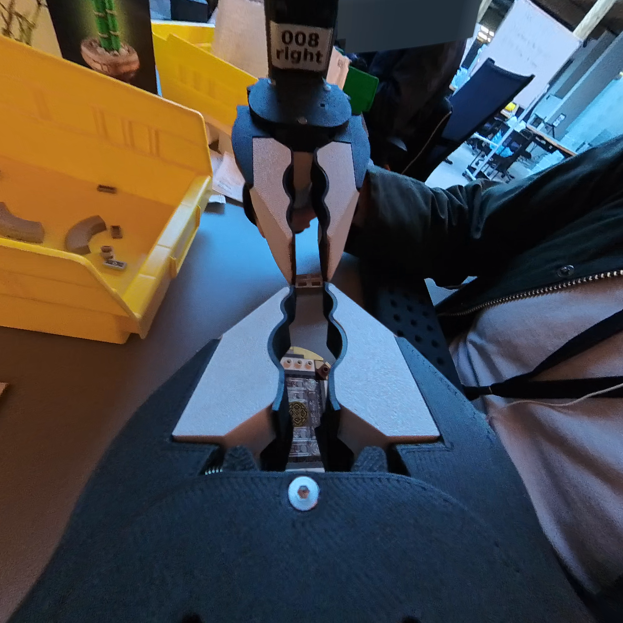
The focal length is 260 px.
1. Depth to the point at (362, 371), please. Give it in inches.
3.2
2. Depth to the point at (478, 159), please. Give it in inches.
149.7
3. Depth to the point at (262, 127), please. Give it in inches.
6.9
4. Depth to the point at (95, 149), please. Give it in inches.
10.4
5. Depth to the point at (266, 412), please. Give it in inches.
2.7
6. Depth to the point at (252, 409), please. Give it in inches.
2.8
